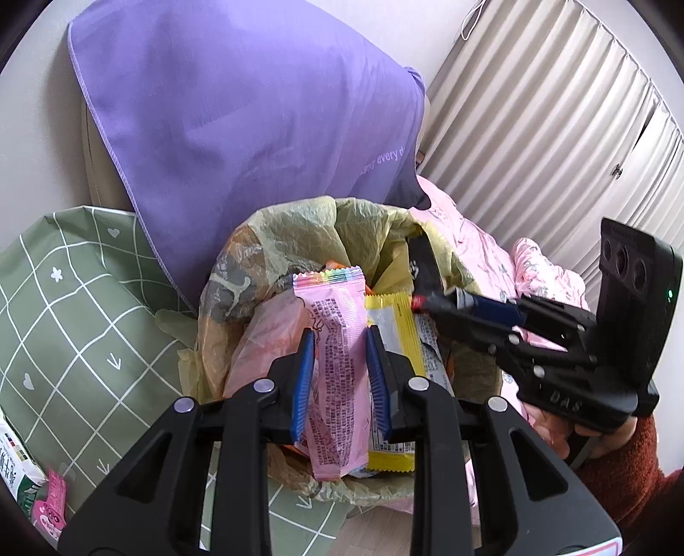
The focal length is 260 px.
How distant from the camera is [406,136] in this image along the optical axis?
656 millimetres

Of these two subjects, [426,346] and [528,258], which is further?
[528,258]

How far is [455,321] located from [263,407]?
118mm

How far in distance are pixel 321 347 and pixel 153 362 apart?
0.163 metres

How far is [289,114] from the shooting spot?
0.698 ft

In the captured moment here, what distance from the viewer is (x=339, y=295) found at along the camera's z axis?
0.116m

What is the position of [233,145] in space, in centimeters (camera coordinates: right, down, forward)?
(-8.6, -10.4, 18.4)

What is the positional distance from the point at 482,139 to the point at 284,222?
180.8 cm

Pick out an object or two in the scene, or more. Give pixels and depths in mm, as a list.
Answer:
- trash bin (299, 231): 181 mm
- pink wrapper (338, 368): 109 mm

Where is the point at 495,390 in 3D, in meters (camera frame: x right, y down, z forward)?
(0.117, 0.087, 0.157)

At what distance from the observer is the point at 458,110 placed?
1378 mm

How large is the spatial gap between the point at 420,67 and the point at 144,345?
1.574m

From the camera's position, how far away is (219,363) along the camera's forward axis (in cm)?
11.7

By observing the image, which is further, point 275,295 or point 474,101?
point 474,101

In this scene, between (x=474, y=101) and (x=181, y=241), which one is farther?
(x=474, y=101)

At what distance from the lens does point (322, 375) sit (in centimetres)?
10.9

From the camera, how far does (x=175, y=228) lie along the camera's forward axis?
7.36 inches

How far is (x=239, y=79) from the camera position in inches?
6.20
